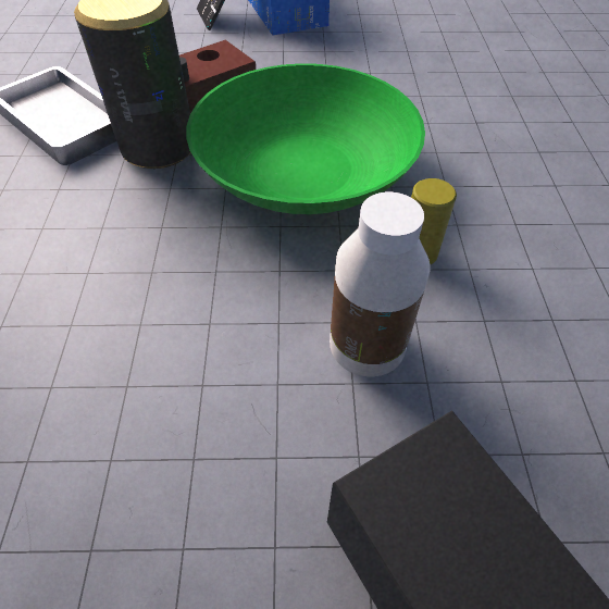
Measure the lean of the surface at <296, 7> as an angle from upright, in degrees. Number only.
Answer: 0
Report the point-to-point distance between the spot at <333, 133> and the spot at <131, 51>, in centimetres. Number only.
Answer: 18.2
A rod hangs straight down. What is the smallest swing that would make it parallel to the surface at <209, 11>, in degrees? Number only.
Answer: 35
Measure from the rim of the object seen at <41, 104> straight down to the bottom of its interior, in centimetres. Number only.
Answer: 1.4
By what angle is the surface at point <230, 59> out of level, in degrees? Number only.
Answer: 0
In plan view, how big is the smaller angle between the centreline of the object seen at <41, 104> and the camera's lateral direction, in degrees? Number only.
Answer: 44
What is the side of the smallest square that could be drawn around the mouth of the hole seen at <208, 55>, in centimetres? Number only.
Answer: 2.2
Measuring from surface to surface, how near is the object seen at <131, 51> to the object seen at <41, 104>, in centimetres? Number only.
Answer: 0.4
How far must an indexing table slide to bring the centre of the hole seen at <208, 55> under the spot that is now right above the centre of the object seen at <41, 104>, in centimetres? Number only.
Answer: 14.9
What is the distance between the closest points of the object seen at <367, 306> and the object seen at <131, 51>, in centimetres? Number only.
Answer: 21.1
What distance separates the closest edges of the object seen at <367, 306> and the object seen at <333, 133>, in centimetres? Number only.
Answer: 6.2
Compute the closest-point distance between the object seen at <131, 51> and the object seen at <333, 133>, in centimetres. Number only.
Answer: 0.9
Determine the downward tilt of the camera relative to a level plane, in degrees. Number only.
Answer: 53
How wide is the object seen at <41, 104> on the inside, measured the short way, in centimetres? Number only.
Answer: 6.3
